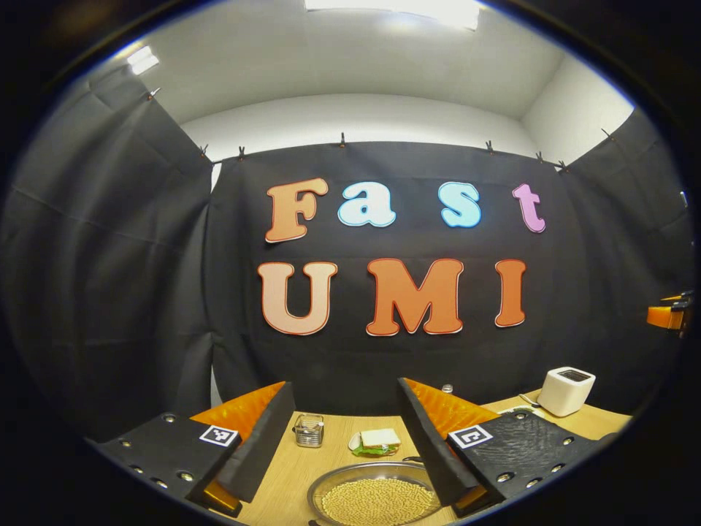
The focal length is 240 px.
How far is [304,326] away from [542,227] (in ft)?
3.664

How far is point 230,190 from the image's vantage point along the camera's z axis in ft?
3.047

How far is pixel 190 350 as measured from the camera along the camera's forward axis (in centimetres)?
67.1

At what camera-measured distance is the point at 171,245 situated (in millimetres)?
674

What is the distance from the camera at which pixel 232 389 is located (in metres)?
0.756

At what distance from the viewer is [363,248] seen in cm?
83.6

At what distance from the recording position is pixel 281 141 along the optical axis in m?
1.054

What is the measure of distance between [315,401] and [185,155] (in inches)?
50.58

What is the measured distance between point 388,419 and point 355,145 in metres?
1.260

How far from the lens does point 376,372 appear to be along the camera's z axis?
757 mm

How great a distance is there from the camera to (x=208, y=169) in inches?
34.78

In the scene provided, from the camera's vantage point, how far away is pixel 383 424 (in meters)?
0.596

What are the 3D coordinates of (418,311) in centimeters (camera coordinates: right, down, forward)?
(23.9, 19.2, 77.4)

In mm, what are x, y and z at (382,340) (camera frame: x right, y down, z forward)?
(113, 311, 776)

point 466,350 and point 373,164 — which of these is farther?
point 373,164

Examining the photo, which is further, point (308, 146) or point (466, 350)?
point (308, 146)

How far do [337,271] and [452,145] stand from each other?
842 mm

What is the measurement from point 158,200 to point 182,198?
0.428 feet

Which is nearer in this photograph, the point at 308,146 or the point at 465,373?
the point at 465,373

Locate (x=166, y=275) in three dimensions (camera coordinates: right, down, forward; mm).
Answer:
(-651, 45, 639)

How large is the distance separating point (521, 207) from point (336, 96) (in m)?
1.288
